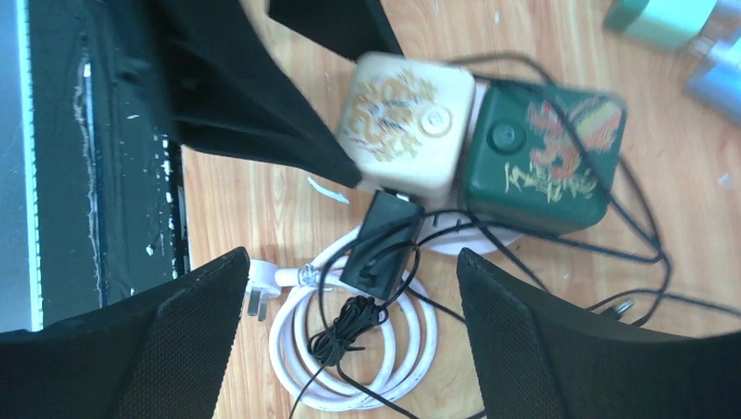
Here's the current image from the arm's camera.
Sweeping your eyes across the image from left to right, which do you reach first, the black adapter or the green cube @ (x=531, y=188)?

the black adapter

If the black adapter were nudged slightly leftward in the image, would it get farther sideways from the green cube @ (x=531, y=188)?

yes

